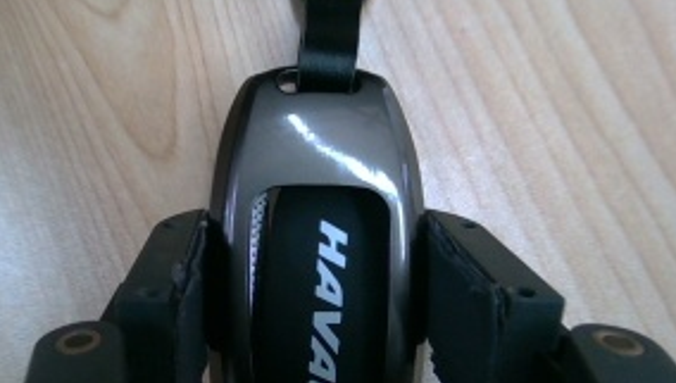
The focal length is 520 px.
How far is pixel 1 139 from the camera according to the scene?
11.2cm

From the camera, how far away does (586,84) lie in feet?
0.419

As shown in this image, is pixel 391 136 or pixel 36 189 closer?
pixel 391 136

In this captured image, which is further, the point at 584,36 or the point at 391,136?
the point at 584,36

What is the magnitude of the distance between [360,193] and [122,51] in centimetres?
7.2

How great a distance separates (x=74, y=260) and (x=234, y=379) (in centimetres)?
5.3

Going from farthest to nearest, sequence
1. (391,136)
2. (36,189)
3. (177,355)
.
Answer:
(36,189) > (391,136) > (177,355)

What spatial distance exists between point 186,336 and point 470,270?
42mm

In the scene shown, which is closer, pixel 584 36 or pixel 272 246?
pixel 272 246

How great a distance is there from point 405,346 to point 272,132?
0.135 ft

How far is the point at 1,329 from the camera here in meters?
0.106

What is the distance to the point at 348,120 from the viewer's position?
8.7cm

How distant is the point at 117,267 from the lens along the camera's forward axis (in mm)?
111

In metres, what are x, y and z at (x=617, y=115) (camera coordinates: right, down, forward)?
(0.063, -0.017, 0.127)

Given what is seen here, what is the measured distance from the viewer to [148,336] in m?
0.065

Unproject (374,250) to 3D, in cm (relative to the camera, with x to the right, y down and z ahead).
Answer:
(0.6, 1.0, 8.5)

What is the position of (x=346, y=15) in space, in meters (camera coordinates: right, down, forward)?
(0.001, -0.033, 0.101)

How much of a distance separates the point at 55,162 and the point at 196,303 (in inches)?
2.40

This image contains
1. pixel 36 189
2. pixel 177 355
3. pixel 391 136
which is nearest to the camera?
pixel 177 355

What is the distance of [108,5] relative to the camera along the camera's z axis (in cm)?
12.0

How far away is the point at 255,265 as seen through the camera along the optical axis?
0.083m

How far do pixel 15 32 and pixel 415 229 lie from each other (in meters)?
0.104

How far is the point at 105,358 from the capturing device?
59mm
